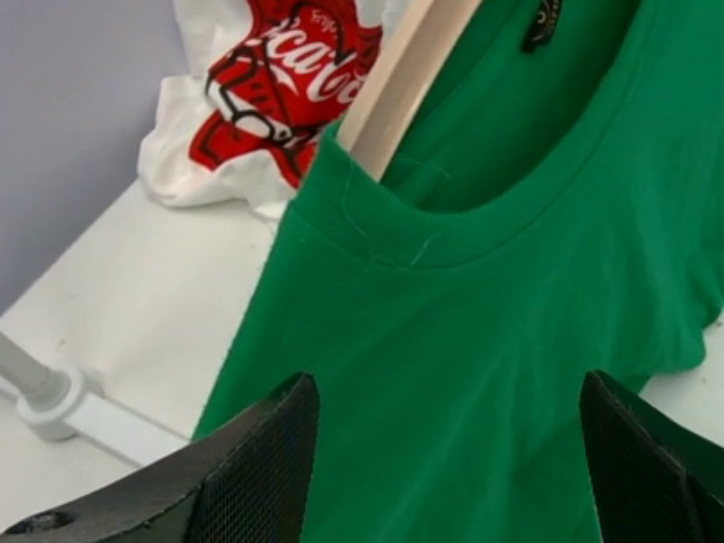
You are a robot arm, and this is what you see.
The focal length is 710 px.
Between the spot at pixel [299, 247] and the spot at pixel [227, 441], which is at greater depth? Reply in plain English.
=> Of the spot at pixel [299, 247] and the spot at pixel [227, 441], the more distant from the viewpoint is the spot at pixel [299, 247].
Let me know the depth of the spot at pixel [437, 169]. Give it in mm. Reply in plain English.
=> The spot at pixel [437, 169] appears at a camera distance of 202 mm.
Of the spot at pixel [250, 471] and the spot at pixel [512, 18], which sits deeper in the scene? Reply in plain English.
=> Out of the spot at pixel [250, 471] and the spot at pixel [512, 18], the one further from the camera is the spot at pixel [512, 18].
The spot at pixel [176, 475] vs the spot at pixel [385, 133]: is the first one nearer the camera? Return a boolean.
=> true
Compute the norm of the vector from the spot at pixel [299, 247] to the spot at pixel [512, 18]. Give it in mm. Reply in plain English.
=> As the crow flies, the spot at pixel [299, 247] to the spot at pixel [512, 18] is 97 mm.
